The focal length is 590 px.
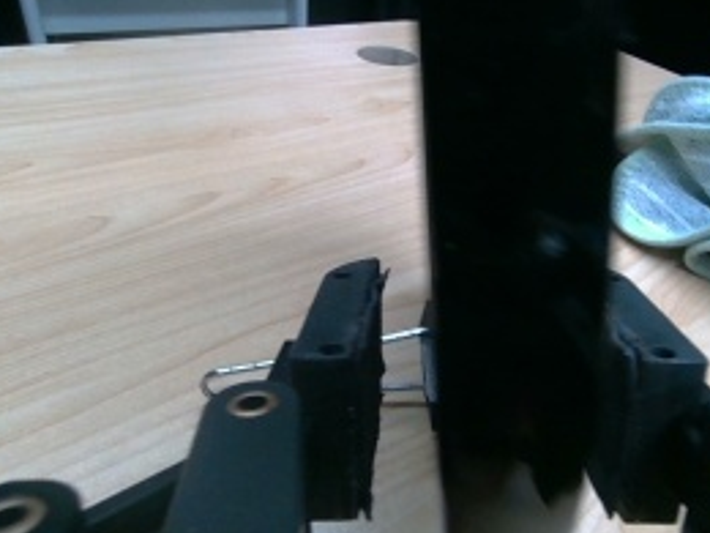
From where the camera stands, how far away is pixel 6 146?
30.7cm

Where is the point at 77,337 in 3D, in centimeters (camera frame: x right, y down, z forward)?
(-9.3, 2.4, 20.7)

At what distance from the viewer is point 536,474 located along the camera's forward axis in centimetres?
6.9

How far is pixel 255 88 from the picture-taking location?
398 mm

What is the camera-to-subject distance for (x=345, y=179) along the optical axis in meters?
0.312

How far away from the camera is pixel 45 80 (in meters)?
0.377

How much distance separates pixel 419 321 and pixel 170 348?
0.294 feet

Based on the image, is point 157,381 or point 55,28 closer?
point 157,381

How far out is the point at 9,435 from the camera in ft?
0.574

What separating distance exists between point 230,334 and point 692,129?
23.5cm

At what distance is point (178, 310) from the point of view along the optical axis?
8.73 inches

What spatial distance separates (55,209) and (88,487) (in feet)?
0.478

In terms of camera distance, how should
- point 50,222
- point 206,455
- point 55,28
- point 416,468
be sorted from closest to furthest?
point 206,455
point 416,468
point 50,222
point 55,28

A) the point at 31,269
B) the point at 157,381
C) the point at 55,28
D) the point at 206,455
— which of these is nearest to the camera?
the point at 206,455

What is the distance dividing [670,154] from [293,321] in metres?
0.209

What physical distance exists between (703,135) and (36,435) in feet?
0.974

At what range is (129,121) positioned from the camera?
0.342 meters

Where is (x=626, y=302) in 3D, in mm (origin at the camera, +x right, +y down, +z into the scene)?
(41, 5, 85)

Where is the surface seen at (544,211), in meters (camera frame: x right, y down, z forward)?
(0.020, -0.006, 0.059)

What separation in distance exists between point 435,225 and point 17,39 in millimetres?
1795

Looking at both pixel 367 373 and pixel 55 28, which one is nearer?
pixel 367 373

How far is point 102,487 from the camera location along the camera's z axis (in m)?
0.164

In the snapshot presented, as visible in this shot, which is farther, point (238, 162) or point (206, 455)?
point (238, 162)
